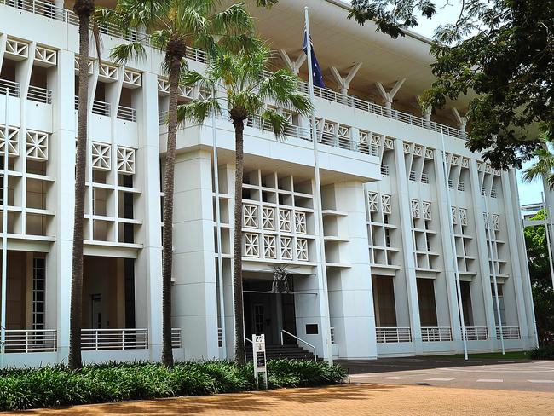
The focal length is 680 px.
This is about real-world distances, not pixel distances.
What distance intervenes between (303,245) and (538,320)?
31103 mm

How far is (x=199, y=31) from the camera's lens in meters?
22.3

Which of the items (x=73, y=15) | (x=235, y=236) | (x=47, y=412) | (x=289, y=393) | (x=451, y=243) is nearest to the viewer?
(x=47, y=412)

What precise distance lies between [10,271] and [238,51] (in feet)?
51.5

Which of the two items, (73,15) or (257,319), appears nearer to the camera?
(73,15)

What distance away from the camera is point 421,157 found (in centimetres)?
4572

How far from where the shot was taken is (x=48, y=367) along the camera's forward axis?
19.4 m

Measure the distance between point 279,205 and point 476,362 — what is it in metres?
12.7

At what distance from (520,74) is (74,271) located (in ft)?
42.4

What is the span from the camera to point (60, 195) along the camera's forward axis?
2689cm

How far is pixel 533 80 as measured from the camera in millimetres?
13969

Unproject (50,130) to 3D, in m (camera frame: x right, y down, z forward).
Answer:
(-9.26, -3.19, 27.78)

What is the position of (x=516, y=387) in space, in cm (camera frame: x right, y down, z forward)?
(705, 528, 1997)

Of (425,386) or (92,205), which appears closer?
(425,386)

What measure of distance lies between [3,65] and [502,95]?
24295mm

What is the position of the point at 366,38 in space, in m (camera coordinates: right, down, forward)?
(5.29, -9.96, 39.97)

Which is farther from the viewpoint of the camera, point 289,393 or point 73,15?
point 73,15

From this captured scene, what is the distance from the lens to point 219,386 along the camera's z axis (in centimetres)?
1981

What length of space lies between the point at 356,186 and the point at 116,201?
47.8 feet

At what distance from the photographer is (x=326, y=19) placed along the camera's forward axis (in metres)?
37.4

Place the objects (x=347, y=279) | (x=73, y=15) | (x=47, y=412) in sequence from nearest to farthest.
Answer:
(x=47, y=412) < (x=73, y=15) < (x=347, y=279)

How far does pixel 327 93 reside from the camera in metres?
41.5

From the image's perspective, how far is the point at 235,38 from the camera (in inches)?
933
